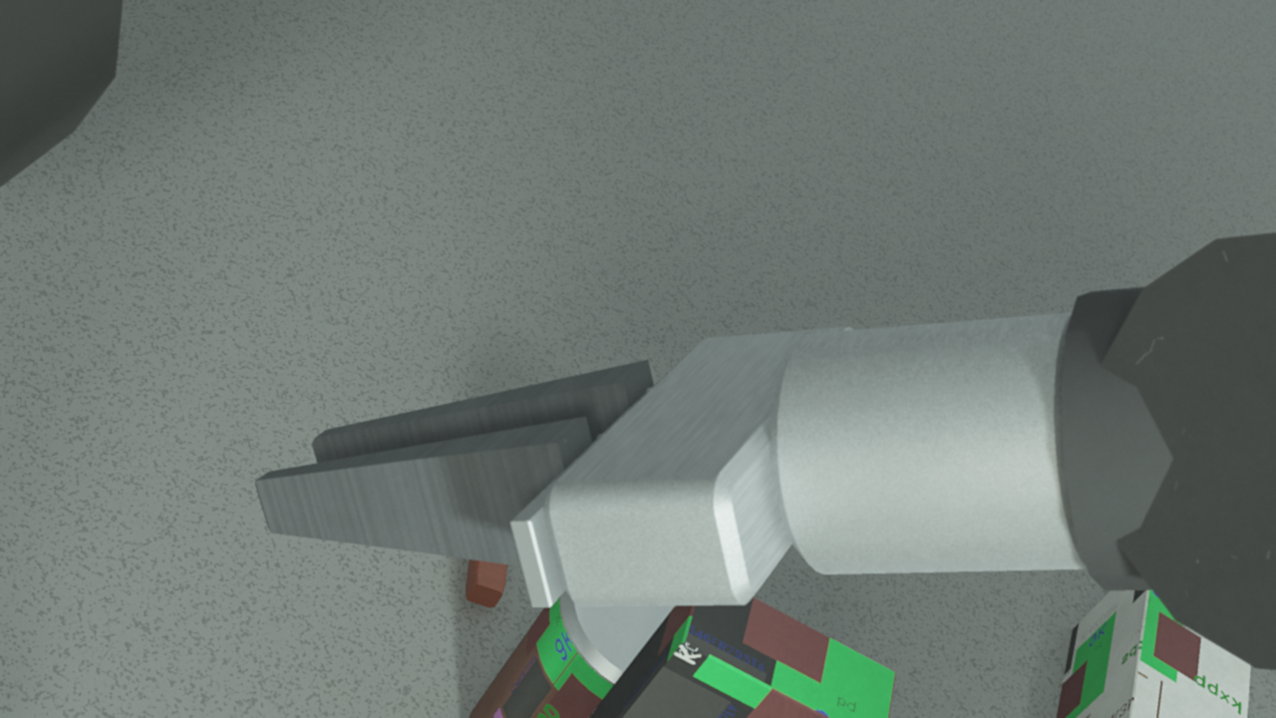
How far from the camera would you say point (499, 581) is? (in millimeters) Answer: ~879 mm
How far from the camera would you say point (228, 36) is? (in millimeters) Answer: ~1092 mm
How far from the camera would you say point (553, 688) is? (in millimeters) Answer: ~762 mm
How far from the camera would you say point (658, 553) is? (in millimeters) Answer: ~461 mm
